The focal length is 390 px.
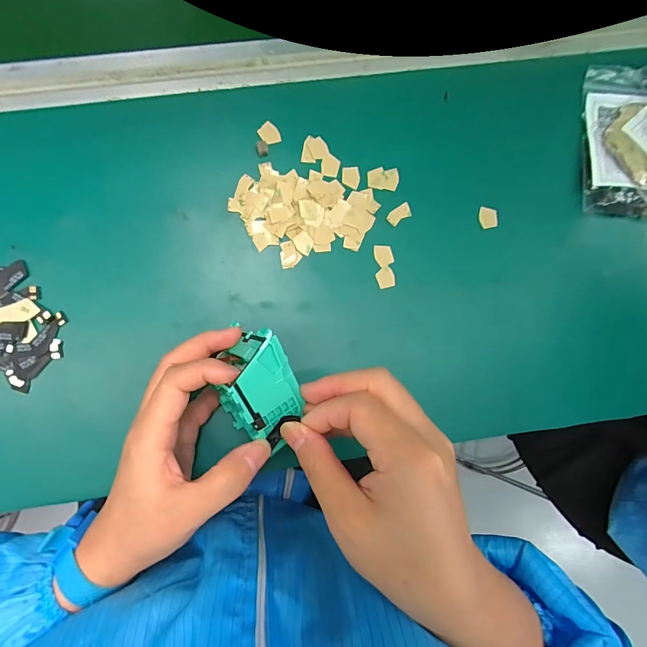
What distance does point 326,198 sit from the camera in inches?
12.68

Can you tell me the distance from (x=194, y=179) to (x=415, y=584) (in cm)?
30.4

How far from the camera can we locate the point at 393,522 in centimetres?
18.0

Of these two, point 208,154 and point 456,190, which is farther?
point 456,190

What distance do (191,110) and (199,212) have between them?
8.1cm

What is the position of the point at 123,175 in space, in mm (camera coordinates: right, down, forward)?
(-157, -113, 295)

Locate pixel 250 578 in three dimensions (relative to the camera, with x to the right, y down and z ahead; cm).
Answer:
(-4.1, 14.3, 20.3)

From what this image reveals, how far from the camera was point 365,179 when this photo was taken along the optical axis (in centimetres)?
33.1

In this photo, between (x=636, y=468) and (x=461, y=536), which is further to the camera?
(x=636, y=468)

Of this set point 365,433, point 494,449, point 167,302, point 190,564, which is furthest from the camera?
point 494,449

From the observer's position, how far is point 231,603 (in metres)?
0.187

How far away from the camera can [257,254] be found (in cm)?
31.0

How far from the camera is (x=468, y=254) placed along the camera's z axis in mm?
351

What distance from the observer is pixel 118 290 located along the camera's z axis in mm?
289

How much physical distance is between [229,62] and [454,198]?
207mm

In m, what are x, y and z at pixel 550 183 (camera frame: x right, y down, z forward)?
(0.177, -0.110, 0.355)

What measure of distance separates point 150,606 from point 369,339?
23.6 cm

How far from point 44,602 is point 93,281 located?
220mm

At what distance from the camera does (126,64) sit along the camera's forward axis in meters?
0.303

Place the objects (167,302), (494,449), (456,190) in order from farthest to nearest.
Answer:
(494,449)
(456,190)
(167,302)

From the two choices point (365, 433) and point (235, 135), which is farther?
point (235, 135)

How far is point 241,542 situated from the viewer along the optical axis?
233 mm

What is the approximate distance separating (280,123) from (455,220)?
16.1 centimetres
